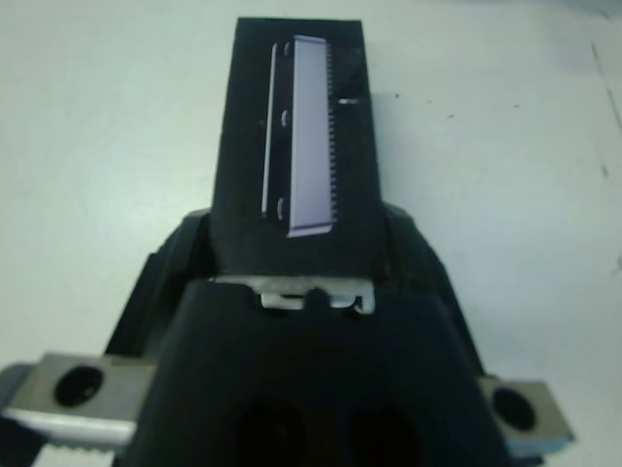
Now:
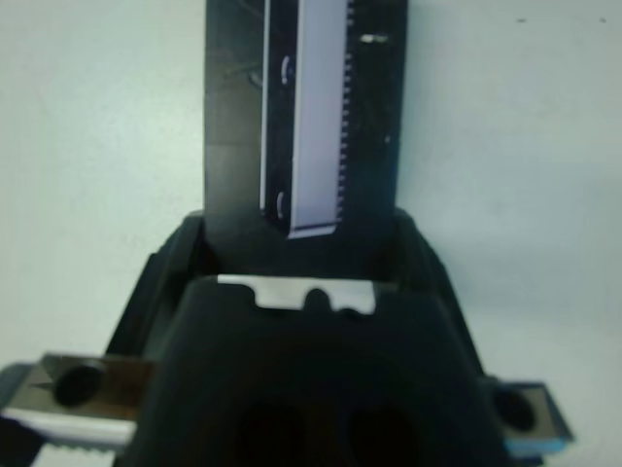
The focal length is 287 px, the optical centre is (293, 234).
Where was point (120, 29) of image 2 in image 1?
[163, 141]
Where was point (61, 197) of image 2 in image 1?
[110, 265]
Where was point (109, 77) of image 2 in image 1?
[154, 173]
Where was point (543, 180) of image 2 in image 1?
[490, 224]
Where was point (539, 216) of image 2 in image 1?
[494, 252]
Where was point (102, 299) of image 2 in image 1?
hidden
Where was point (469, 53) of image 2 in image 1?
[415, 140]
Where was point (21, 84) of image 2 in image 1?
[84, 180]
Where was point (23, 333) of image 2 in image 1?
hidden
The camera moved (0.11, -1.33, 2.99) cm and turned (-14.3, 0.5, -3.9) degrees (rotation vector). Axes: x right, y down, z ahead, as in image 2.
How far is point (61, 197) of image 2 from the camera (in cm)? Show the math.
Match in image 1: (110, 265)
Lens distortion: small
Without the rotation = (110, 265) rotated by (14.3, -0.5, 3.9) degrees = (105, 180)
Shift in x = 105 - 61 = 44 px
Pixels from centre = 105 - 293 = -188 px
Depth = (focal length * move right - pixels from centre * move ahead) / shift = (287 * 0.11 - (-188) * 2.99) / 44 = (31.57 - (-562.12)) / 44 = 593.69 / 44 = 13.5 cm
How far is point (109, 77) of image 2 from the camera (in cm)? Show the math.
Match in image 1: (154, 173)
Lens distortion: small
Without the rotation = (154, 173) rotated by (14.3, -0.5, 3.9) degrees = (145, 81)
Shift in x = 145 - 109 = 36 px
Pixels from centre = 145 - 293 = -148 px
Depth = (focal length * move right - pixels from centre * move ahead) / shift = (287 * 0.11 - (-148) * 2.99) / 36 = (31.57 - (-442.52)) / 36 = 474.09 / 36 = 13.2 cm
